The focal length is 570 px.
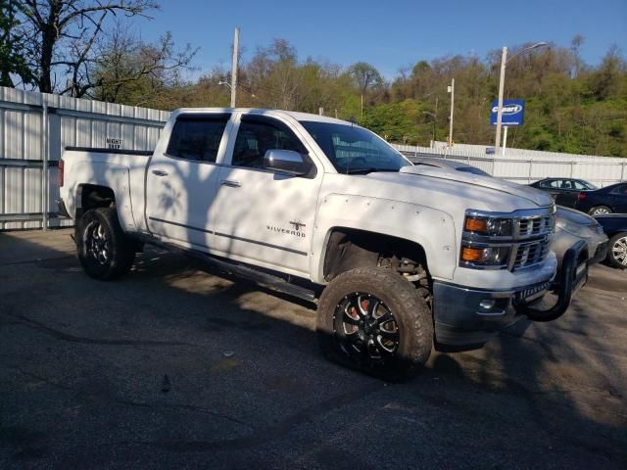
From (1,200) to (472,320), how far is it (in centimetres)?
903

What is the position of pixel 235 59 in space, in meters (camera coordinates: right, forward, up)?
(-3.49, 25.56, 7.88)

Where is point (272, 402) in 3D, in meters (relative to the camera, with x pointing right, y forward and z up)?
(-0.28, 3.97, -1.17)

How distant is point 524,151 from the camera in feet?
165

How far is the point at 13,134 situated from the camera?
32.9 ft

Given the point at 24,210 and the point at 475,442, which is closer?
the point at 475,442

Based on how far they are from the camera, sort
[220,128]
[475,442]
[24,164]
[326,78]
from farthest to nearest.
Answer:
[326,78]
[24,164]
[220,128]
[475,442]

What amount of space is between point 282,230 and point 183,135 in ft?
6.50

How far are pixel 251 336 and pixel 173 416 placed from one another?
1.70 meters

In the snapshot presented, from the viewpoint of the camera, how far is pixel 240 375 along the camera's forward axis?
174 inches

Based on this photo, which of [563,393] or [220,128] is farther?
[220,128]

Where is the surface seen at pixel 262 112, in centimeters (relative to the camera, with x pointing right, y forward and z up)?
(-49, 548, 118)

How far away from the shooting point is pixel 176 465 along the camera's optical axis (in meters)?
3.14

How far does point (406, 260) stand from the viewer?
4633 mm

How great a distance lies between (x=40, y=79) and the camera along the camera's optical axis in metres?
17.9

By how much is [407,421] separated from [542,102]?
84515 mm

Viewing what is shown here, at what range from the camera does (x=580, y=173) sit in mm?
31500

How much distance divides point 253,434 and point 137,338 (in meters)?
2.02

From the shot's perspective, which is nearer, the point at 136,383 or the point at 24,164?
the point at 136,383

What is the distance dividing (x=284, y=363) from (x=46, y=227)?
25.3 feet

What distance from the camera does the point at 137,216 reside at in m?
6.36

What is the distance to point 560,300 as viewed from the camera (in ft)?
14.7

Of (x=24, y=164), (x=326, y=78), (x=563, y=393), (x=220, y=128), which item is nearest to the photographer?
(x=563, y=393)
